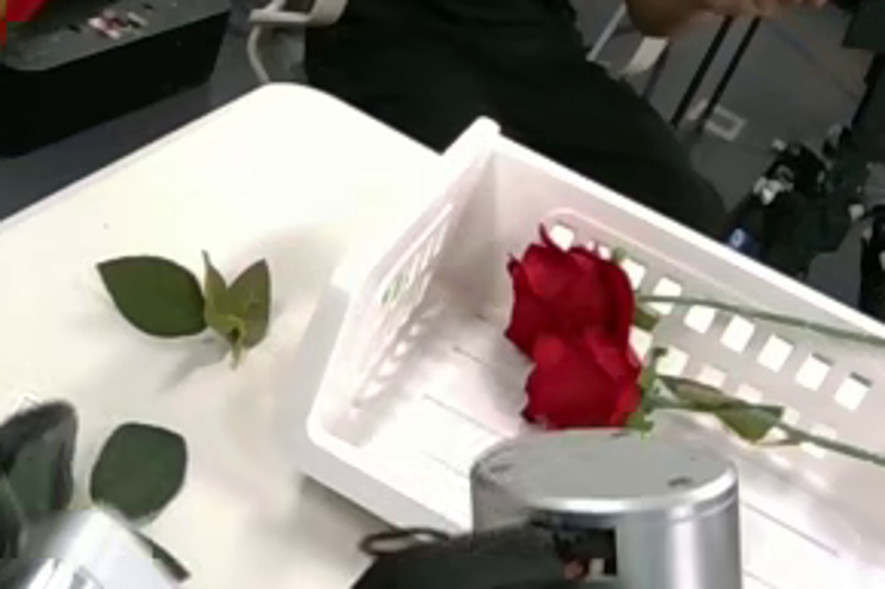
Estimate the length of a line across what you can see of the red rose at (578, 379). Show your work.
Real size ≈ 6.1 cm
Endpoints: (529, 379), (639, 379)
Size in pixels = 639 - 529 = 110 px
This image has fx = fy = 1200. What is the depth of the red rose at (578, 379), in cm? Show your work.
Depth = focal length · real size / size in pixels = 1200 · 6.1 / 110 = 66.5 cm
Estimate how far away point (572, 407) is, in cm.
67.4
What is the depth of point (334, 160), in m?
0.935
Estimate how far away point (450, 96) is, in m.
1.413
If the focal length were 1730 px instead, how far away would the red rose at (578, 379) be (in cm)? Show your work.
Depth = focal length · real size / size in pixels = 1730 · 6.1 / 110 = 95.9 cm
